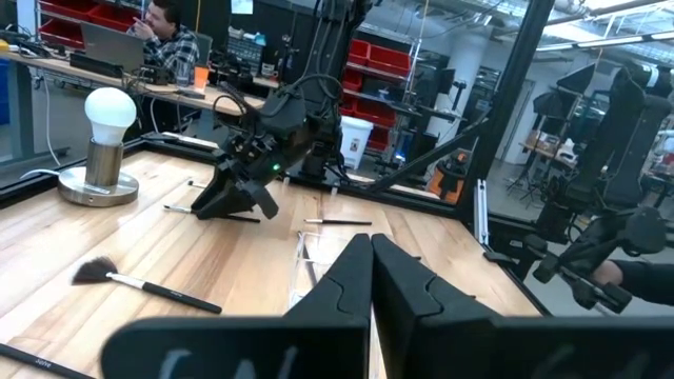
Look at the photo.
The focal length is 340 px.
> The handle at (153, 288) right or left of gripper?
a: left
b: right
a
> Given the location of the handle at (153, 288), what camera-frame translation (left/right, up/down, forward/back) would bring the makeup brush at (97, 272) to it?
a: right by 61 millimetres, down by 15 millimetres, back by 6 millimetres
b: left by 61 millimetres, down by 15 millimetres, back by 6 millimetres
a
